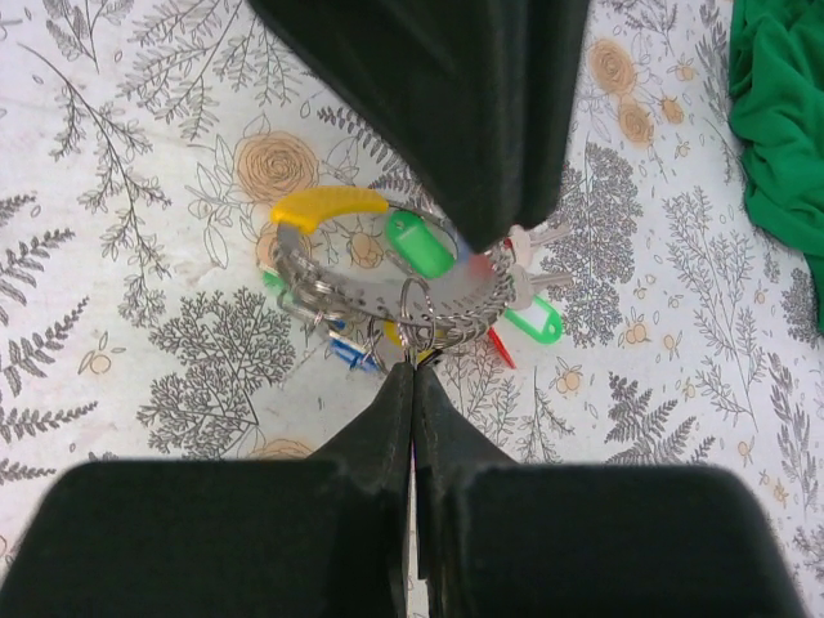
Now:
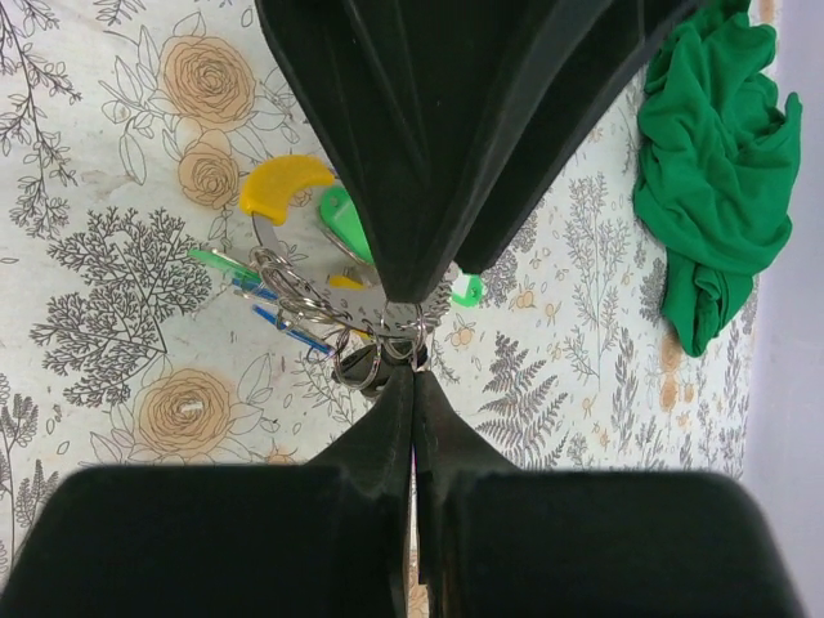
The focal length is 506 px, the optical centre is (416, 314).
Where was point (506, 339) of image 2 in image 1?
[622, 380]
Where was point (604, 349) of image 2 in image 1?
[751, 381]
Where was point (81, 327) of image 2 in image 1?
[180, 406]
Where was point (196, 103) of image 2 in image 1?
[267, 190]
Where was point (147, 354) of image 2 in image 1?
[240, 427]
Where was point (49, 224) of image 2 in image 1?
[149, 314]
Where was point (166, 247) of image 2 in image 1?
[250, 322]
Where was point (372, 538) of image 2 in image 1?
on the gripper
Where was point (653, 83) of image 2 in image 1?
[738, 84]
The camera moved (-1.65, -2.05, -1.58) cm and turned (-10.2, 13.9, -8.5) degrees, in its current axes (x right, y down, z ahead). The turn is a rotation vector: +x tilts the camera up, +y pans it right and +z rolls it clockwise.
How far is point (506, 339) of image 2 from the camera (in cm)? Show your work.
Match in image 1: (622, 380)
Lens distortion: small
With the camera's turn undone = (622, 380) rotated by (10.2, -13.9, 8.5) degrees = (484, 307)
Shift in y = 307 - 339 = -32 px
Pixels from centre = 307 - 314 = -7 px
Depth = (focal length * move down - pixels from centre * move ahead) / shift = (506 * (-2.05) - (-7) * (-1.58)) / (-32) = (-1037.3 - 11.06) / (-32) = -1048.36 / (-32) = 32.8 cm
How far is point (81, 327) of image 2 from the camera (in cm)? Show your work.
Match in image 1: (180, 406)
Lens distortion: small
With the camera's turn undone = (180, 406) rotated by (10.2, -13.9, 8.5) degrees = (5, 271)
Shift in x = 5 - 81 = -76 px
Pixels from centre = 5 - 416 = -411 px
Depth = (focal length * move right - pixels from centre * move ahead) / shift = (506 * (-1.65) - (-411) * (-1.58)) / (-76) = (-834.9 - 649.38) / (-76) = -1484.28 / (-76) = 19.5 cm
